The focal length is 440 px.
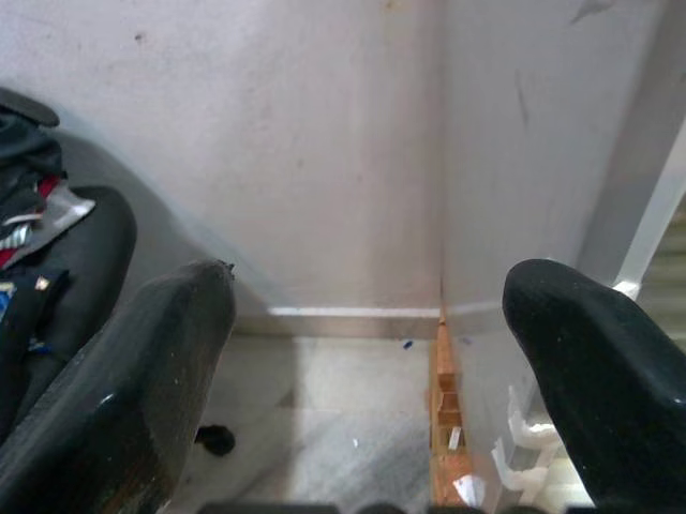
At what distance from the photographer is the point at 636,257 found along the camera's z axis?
0.574ft

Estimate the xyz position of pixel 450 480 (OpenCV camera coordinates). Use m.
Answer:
(0.139, 0.298, 0.584)

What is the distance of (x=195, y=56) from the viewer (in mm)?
608

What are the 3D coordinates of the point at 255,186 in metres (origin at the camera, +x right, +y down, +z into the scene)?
(-0.157, -0.123, 0.749)

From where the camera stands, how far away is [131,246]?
0.658m

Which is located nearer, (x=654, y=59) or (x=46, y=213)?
(x=654, y=59)

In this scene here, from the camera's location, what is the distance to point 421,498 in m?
0.748

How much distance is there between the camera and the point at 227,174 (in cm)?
73.9

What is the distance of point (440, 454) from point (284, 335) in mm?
481

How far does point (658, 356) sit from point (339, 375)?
35.52 inches

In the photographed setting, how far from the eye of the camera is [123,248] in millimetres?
636

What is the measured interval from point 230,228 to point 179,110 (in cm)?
23.4

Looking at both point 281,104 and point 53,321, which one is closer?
point 53,321

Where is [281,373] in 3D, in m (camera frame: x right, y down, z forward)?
(-0.143, 0.251, 0.955)

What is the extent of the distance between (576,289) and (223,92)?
65.2 cm

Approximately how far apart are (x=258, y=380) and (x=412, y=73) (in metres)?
0.692

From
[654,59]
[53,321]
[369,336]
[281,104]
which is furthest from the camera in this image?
[369,336]

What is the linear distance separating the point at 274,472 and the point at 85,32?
0.783m

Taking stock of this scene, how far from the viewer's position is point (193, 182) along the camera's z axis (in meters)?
0.759

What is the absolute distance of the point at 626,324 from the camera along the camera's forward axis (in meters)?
0.067

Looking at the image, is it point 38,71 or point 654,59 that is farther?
point 38,71

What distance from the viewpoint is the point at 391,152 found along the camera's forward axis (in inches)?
26.31

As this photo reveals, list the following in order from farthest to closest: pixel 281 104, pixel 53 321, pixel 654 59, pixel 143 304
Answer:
pixel 281 104 > pixel 53 321 > pixel 654 59 > pixel 143 304
